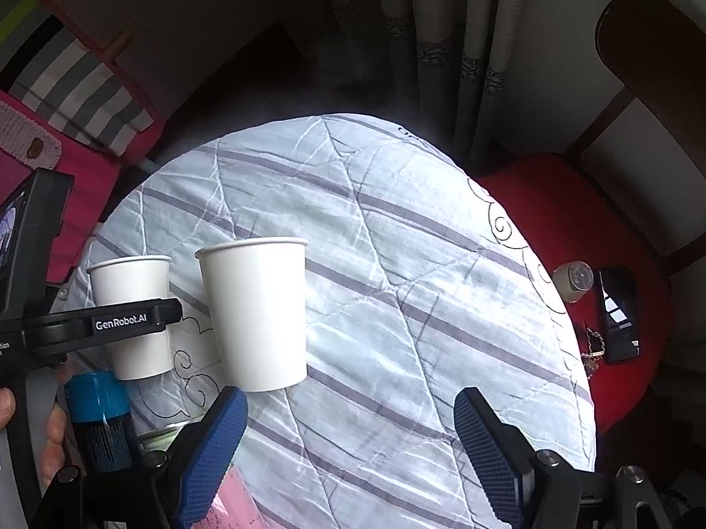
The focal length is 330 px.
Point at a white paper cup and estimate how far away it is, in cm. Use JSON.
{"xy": [254, 279], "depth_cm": 17.7}
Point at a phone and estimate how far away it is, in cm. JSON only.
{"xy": [617, 284], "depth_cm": 42.5}
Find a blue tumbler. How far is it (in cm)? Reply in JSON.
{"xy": [99, 403], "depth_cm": 21.9}
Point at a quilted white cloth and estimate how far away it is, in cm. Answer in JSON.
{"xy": [431, 299], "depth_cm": 21.6}
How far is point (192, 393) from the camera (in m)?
0.25
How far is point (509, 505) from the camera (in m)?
0.07
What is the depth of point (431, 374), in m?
0.21
